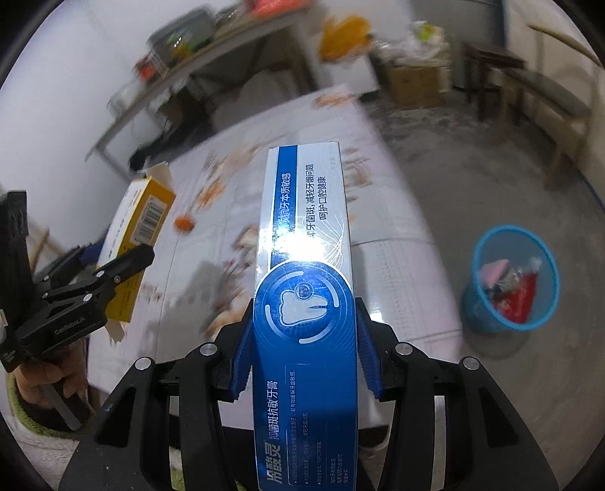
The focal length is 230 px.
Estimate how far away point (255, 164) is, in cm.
36.3
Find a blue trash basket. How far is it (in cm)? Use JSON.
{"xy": [482, 312], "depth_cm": 39.9}
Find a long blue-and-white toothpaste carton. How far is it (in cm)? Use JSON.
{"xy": [305, 353], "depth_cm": 9.0}
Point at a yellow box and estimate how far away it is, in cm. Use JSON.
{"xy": [148, 200], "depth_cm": 15.1}
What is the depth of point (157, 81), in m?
0.531
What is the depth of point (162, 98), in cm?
117.6
